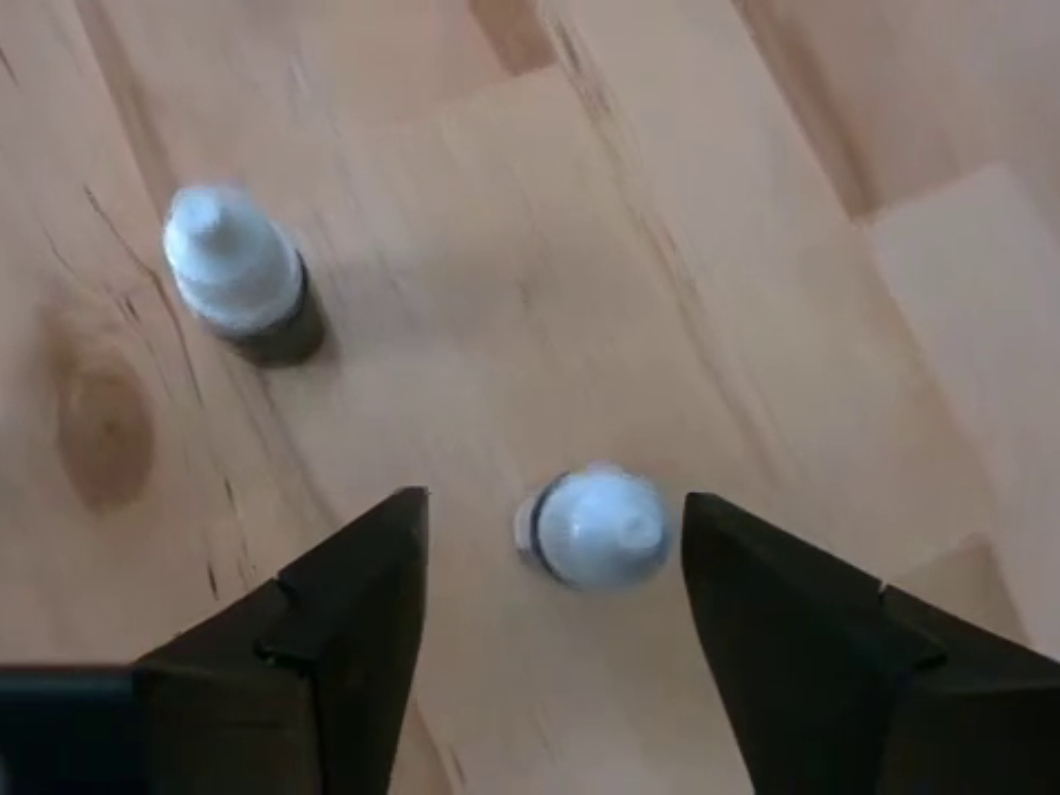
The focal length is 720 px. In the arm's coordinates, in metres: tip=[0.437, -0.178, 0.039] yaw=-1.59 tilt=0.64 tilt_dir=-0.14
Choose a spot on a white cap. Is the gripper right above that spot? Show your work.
White cap: at (595, 539)
Going straight down, the gripper lands at: (570, 528)
Error right in the image ≈ 0.000 m
Error up in the image ≈ -0.003 m
Image right, in the arm's axes = (cos(yaw), sin(yaw)) = (cos(-1.59), sin(-1.59)) = (-0.019, -1.000)
Image up, in the arm's axes = (-sin(yaw), cos(yaw)) = (1.000, -0.019)
Move = error right · image right + error up · image up = 0.000 · (-0.019, -1.000) + (-0.003) · (1.000, -0.019) = (-0.003, 0.000) m
New position = tip + move = (0.437, -0.178) + (-0.003, 0.000) = (0.434, -0.178) m
Distance to move = √((-0.003)² + 0.000²) = 0.003 m
Lined up (within 0.02 m)? 0.003 < 0.02, so yes
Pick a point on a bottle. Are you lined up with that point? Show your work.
Bottle: at (237, 263)
Going straight down, the gripper lands at: (570, 528)
Error right in the image ≈ -0.048 m
Error up in the image ≈ 0.033 m
Image right, in the arm's axes = (cos(yaw), sin(yaw)) = (cos(-1.59), sin(-1.59)) = (-0.019, -1.000)
Image up, in the arm's axes = (-sin(yaw), cos(yaw)) = (1.000, -0.019)
Move = error right · image right + error up · image up = -0.048 · (-0.019, -1.000) + 0.033 · (1.000, -0.019) = (0.034, 0.047) m
New position = tip + move = (0.437, -0.178) + (0.034, 0.047) = (0.471, -0.131) m
Distance to move = √(0.034² + 0.047²) = 0.058 m
Lined up (within 0.02 m)? 0.058 ≥ 0.02, so no
